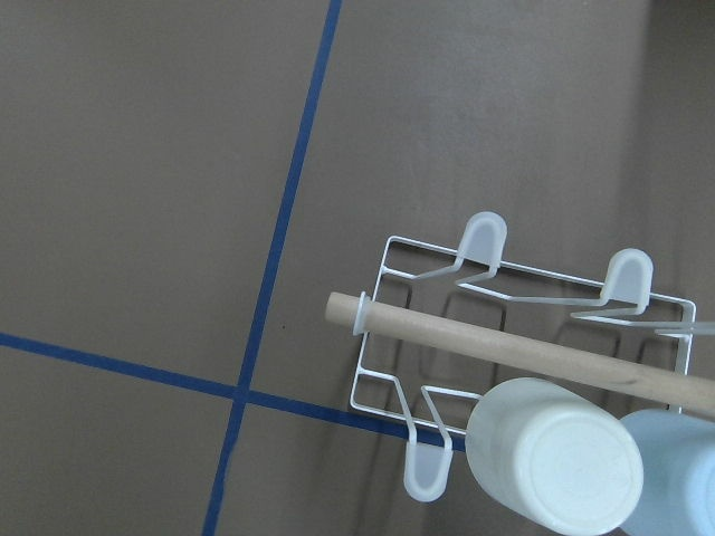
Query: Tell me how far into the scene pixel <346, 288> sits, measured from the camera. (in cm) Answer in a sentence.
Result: From the lens, pixel <346, 288> is about 40.1 centimeters away.
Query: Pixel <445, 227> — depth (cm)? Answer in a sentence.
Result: From where the picture was taken, pixel <445, 227> is about 40.3 centimeters away.
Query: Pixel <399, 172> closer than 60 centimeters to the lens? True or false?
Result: True
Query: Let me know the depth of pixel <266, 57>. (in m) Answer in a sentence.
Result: In this image, the depth of pixel <266, 57> is roughly 0.431 meters.
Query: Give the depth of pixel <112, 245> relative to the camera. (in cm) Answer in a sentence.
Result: The distance from the camera to pixel <112, 245> is 41.8 centimeters.
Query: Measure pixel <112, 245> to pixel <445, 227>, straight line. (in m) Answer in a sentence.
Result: In the real scene, pixel <112, 245> and pixel <445, 227> are separated by 0.268 meters, point to point.
